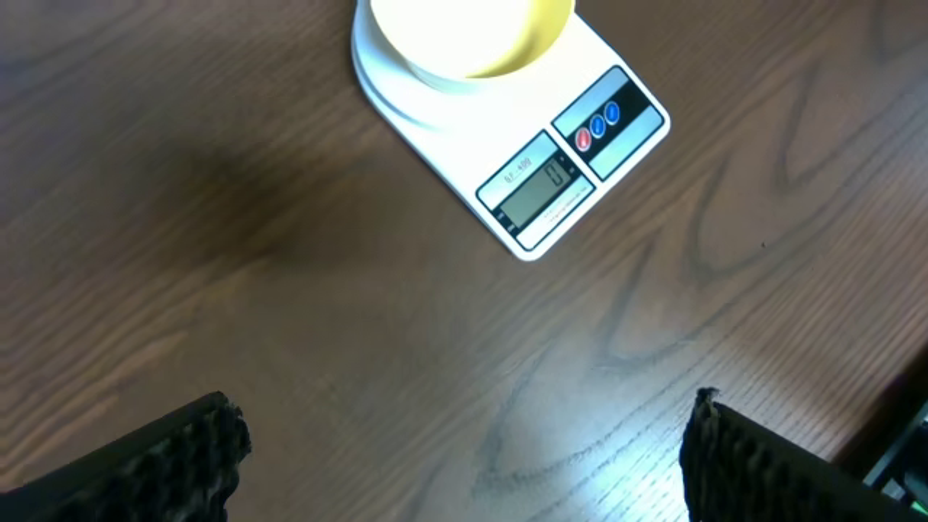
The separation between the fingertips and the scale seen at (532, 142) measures 26cm.
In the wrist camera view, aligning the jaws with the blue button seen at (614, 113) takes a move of 10cm to the right and 2cm up.
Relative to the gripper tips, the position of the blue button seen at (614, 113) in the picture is higher.
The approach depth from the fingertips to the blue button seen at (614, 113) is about 27cm.
